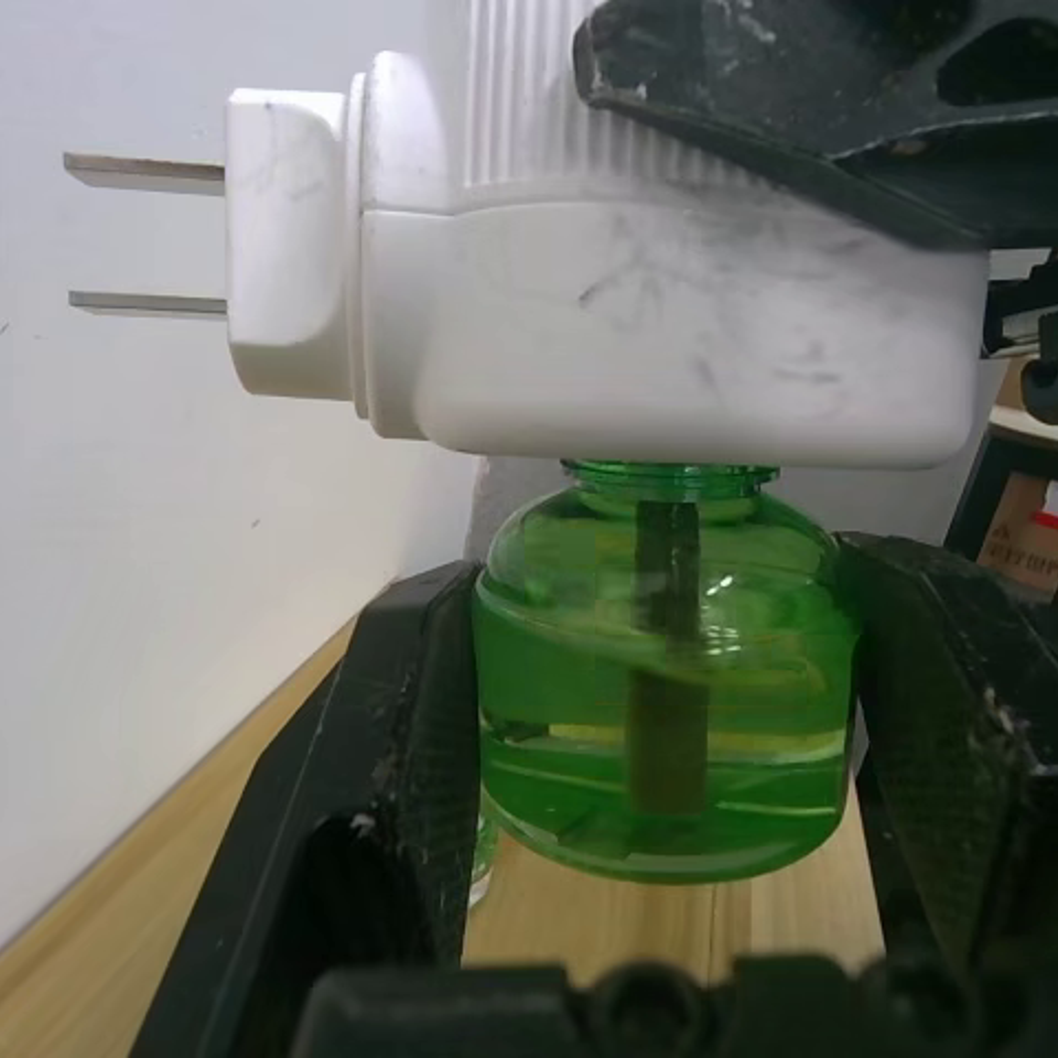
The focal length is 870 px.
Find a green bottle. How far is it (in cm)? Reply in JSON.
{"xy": [631, 770], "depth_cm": 8.5}
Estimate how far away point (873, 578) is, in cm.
8.6
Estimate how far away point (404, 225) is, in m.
0.067
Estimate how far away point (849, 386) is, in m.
0.069
